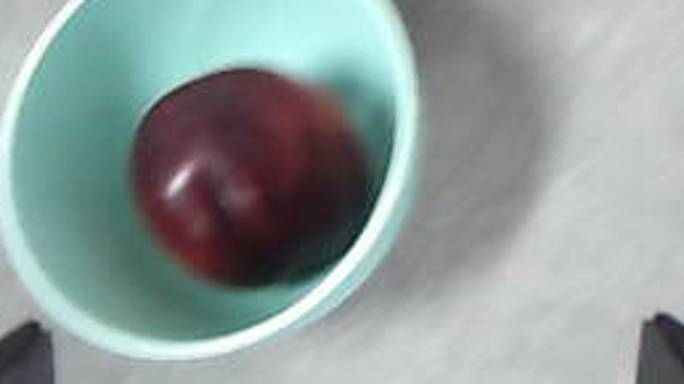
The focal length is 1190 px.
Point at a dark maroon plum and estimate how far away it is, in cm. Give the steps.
Position in the image: (247, 154)
Edges: (143, 211), (357, 140)
Size in the image = sqrt((357 - 143)^2 + (211 - 140)^2) = 225 px
True size: about 6.1 cm
Depth = focal length * true size / size in the image = 1190 * 6.1 / 225 = 32.3 cm
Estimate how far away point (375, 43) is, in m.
0.333
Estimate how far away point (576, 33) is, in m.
0.348
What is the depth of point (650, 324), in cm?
12.0
